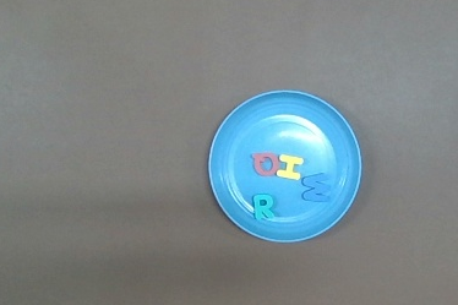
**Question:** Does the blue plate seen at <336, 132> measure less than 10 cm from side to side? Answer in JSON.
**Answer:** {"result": false}

